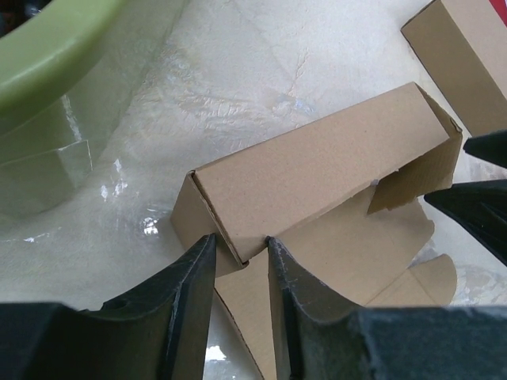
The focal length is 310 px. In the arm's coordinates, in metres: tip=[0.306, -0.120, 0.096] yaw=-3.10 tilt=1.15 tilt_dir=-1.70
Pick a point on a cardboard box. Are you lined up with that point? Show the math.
Cardboard box: pixel (456, 37)
Spot straight below the gripper: (241, 243)
Gap right in the image ≈ 0.259 m
Gap up in the image ≈ 0.242 m
Image right, in the arm's axes = (cos(yaw), sin(yaw)) = (cos(-3.10), sin(-3.10)) = (-0.999, -0.042)
Image up, in the arm's axes = (-sin(yaw), cos(yaw)) = (0.042, -0.999)
Move = gap right · image right + gap up · image up = 0.259 · (-0.999, -0.042) + 0.242 · (0.042, -0.999) = (-0.249, -0.253) m
Goal = tip + move = (0.306, -0.120) + (-0.249, -0.253) = (0.057, -0.373) m
Distance to move = √((-0.249)² + (-0.253)²) = 0.355 m
Lined up (within 0.02 m)? 0.355 ≥ 0.02, so no
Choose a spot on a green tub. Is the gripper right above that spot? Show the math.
Green tub: pixel (74, 63)
Spot straight below the gripper: (241, 243)
Gap right in the image ≈ -0.063 m
Gap up in the image ≈ 0.024 m
Image right, in the arm's axes = (cos(yaw), sin(yaw)) = (cos(-3.10), sin(-3.10)) = (-0.999, -0.042)
Image up, in the arm's axes = (-sin(yaw), cos(yaw)) = (0.042, -0.999)
Move = gap right · image right + gap up · image up = -0.063 · (-0.999, -0.042) + 0.024 · (0.042, -0.999) = (0.064, -0.021) m
Goal = tip + move = (0.306, -0.120) + (0.064, -0.021) = (0.370, -0.141) m
Distance to move = √(0.064² + (-0.021)²) = 0.067 m
Lined up (within 0.02 m)? 0.067 ≥ 0.02, so no
